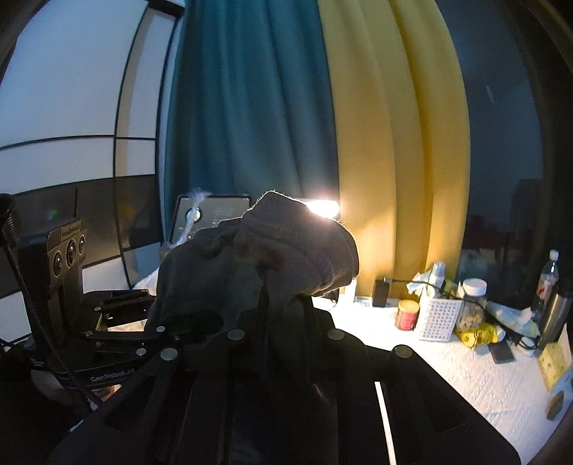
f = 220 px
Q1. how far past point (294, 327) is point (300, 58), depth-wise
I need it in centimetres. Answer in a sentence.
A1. The difference in camera distance, point (300, 58) minus point (294, 327), is 35.5 cm.

